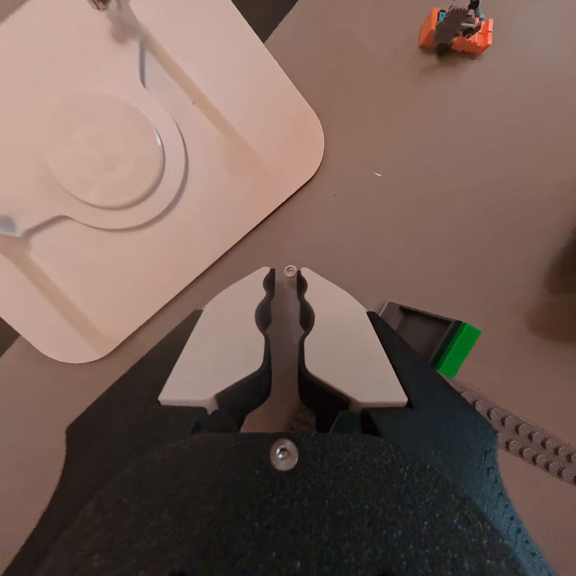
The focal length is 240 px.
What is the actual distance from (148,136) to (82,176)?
0.141 ft

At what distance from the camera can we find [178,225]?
0.152 meters

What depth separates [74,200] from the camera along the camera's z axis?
140 mm

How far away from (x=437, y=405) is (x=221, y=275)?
0.445 feet

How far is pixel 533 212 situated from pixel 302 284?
0.197m

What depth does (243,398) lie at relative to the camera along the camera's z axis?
0.224 feet

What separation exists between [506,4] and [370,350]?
25.8cm

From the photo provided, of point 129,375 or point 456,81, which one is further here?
point 456,81

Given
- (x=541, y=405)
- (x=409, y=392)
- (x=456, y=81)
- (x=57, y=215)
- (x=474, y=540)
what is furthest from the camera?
(x=541, y=405)

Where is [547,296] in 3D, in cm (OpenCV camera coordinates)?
(20.3, 0.7, 18.9)

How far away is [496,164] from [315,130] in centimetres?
13.4

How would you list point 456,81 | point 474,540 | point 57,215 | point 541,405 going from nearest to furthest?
point 474,540 < point 57,215 < point 456,81 < point 541,405

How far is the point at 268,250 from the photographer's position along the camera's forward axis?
0.164m

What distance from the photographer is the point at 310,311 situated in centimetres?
9.5

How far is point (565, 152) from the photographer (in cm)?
17.8

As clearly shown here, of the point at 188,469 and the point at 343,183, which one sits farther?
the point at 343,183

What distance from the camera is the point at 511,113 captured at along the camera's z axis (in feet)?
0.561

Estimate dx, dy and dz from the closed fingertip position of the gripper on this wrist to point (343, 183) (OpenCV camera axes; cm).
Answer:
(3.9, -6.2, 2.1)

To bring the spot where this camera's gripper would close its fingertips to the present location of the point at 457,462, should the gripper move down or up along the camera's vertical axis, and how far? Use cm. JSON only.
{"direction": "down", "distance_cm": 4.7}

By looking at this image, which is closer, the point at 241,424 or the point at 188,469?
the point at 188,469

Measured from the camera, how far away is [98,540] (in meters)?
0.038

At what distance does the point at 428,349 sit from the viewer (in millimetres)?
118

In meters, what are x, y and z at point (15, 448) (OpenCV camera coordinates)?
(-0.177, 0.104, 0.157)

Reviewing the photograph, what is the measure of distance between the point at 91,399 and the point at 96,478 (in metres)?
0.149

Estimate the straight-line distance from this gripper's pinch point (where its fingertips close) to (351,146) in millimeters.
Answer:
98

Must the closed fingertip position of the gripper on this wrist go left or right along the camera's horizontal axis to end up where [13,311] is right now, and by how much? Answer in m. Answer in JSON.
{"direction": "left", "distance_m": 0.164}

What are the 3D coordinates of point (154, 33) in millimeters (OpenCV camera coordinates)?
(-78, -147, 140)
